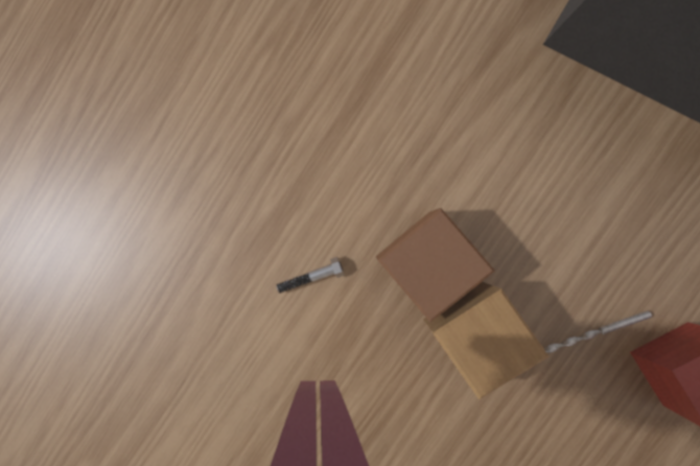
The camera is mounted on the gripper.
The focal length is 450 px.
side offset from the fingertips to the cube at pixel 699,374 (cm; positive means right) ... 16.4
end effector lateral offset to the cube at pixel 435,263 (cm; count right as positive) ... 5.3
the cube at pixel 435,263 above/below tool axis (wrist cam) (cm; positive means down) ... -1.7
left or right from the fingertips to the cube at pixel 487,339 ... right
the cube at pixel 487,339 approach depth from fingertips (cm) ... 6.0
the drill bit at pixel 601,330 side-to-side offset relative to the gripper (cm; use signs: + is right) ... 14.2
